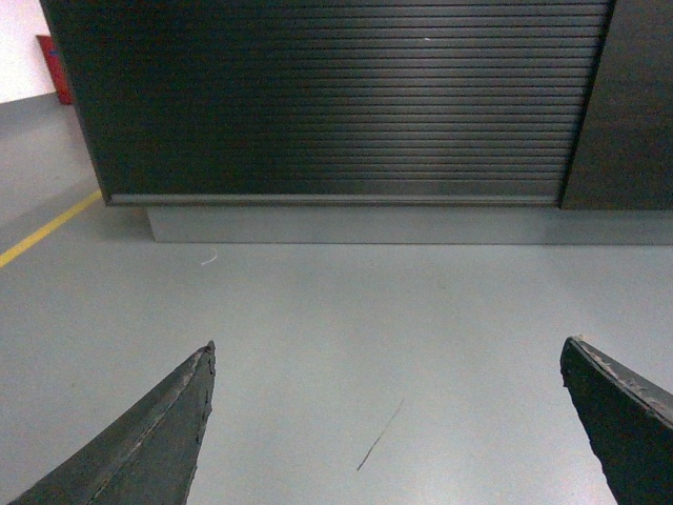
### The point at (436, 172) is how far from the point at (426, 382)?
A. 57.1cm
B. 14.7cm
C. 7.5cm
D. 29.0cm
A. 57.1cm

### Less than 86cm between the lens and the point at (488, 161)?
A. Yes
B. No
B. No

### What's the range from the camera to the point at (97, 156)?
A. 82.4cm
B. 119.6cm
B. 119.6cm

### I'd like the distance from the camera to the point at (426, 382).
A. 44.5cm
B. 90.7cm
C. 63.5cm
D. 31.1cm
B. 90.7cm

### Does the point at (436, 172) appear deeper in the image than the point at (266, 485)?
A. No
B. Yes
B. Yes

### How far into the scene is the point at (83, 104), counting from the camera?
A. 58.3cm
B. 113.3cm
B. 113.3cm

